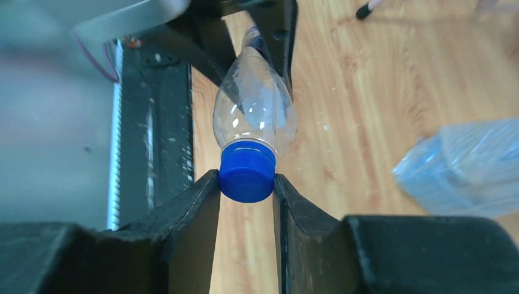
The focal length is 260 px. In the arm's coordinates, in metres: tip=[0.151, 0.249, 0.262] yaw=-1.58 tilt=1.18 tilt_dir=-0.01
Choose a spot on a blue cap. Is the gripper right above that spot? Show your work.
Blue cap: pixel (247, 166)
Going straight down, the gripper lands at: (246, 177)
Error right in the image ≈ 0.002 m
Error up in the image ≈ 0.002 m
Image right, in the arm's axes = (cos(yaw), sin(yaw)) = (cos(-1.58), sin(-1.58)) = (-0.009, -1.000)
Image up, in the arm's axes = (-sin(yaw), cos(yaw)) = (1.000, -0.009)
Move = error right · image right + error up · image up = 0.002 · (-0.009, -1.000) + 0.002 · (1.000, -0.009) = (0.002, -0.002) m
Goal = tip + move = (0.151, 0.249) + (0.002, -0.002) = (0.153, 0.247) m
Distance to move = √(0.002² + (-0.002)²) = 0.003 m
Lined up (within 0.02 m)? 0.003 < 0.02, so yes
